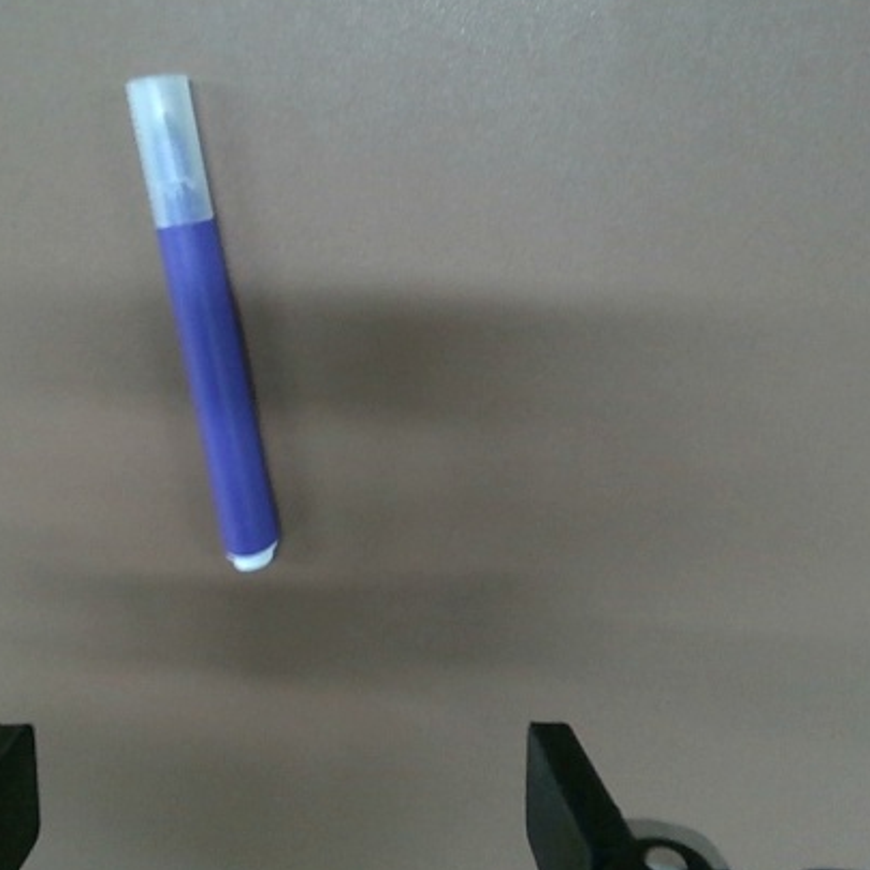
(1) Along the viewing direction, how far away is the purple pen, in cm?
Solution: around 22.0 cm
(2) Measure the width of the purple pen from the image. Answer in cm.
Solution: around 1.7 cm
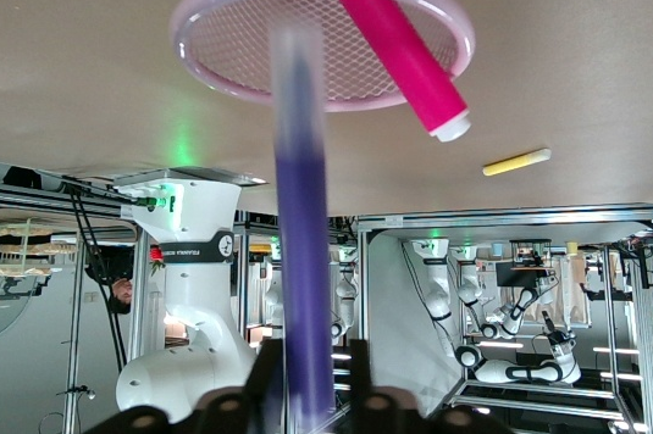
(3) Along the viewing direction, how far away is the purple pen @ (304,256), in cm?
Solution: around 13.9 cm
